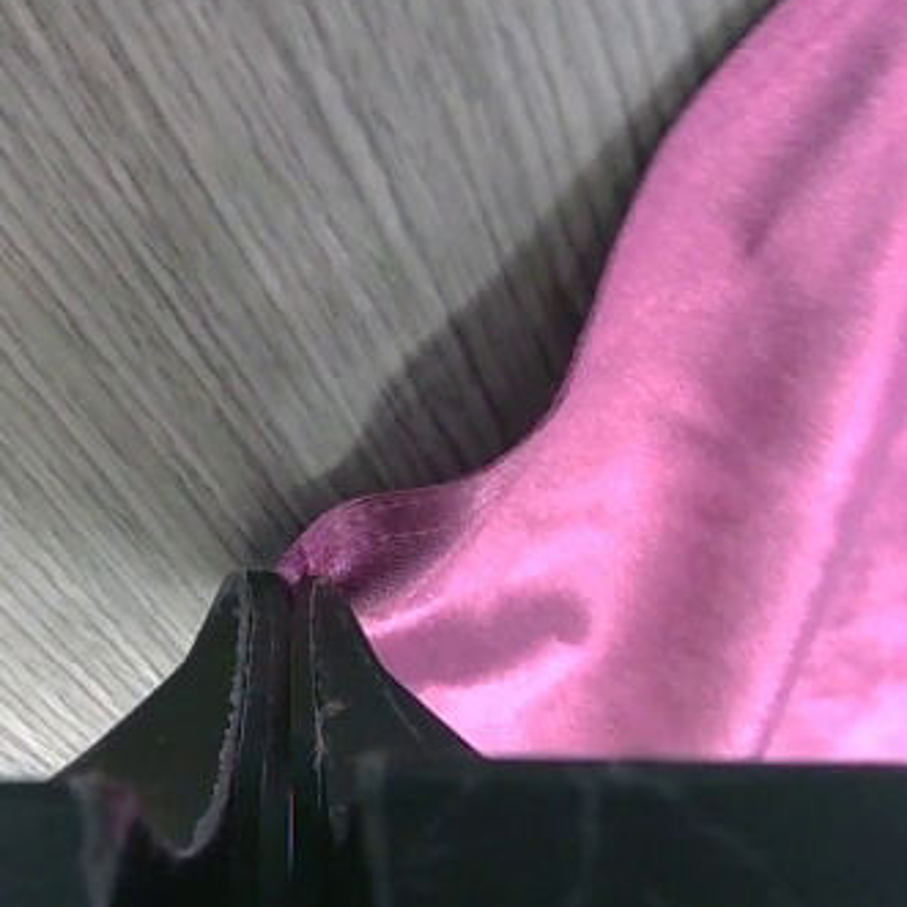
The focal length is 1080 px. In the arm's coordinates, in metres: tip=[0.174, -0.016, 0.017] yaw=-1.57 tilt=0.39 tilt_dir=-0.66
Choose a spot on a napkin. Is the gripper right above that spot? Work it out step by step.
Napkin: at (856, 439)
Where the gripper would land: (271, 568)
Error right in the image ≈ 0.086 m
Error up in the image ≈ 0.016 m
Image right, in the arm's axes = (cos(yaw), sin(yaw)) = (cos(-1.57), sin(-1.57)) = (0.001, -1.000)
Image up, in the arm's axes = (-sin(yaw), cos(yaw)) = (1.000, 0.001)
Move = error right × image right + error up × image up = 0.086 × (0.001, -1.000) + 0.016 × (1.000, 0.001) = (0.016, -0.086) m
Goal = tip + move = (0.174, -0.016) + (0.016, -0.086) = (0.190, -0.102) m
Length of the move = √(0.016² + (-0.086)²) = 0.087 m
Lined up (within 0.02 m)? 0.087 ≥ 0.02, so no
